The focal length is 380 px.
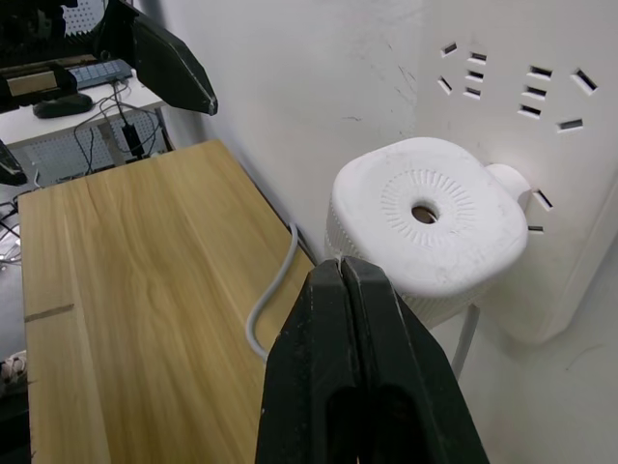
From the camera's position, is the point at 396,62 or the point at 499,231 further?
the point at 396,62

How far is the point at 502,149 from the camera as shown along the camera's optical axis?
151 millimetres

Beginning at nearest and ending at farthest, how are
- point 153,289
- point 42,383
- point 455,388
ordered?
point 455,388
point 42,383
point 153,289

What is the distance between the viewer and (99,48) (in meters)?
0.176

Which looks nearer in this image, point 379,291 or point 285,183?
point 379,291

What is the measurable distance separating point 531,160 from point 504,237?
0.044m

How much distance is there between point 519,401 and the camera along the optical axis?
222 millimetres

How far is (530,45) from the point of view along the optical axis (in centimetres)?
12.7

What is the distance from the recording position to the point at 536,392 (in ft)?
0.685

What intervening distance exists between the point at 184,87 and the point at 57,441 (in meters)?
0.305

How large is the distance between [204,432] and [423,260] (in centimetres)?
27.5

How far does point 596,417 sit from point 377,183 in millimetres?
169

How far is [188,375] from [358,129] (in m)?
0.258

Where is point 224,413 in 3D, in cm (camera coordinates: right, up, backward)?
(-7.3, -15.4, -31.4)

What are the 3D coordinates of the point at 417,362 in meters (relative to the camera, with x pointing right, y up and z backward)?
(0.018, -0.023, -0.064)

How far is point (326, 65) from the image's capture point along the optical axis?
29.1 cm

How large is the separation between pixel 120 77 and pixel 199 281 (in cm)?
63.6

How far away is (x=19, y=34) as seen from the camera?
153 millimetres

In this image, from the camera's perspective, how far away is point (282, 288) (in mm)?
409

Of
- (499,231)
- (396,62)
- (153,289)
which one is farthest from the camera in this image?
(153,289)

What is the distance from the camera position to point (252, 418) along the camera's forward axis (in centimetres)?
31.2

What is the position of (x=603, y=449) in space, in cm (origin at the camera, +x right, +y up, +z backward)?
(14.4, -10.9, -18.6)

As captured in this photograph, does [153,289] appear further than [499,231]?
Yes
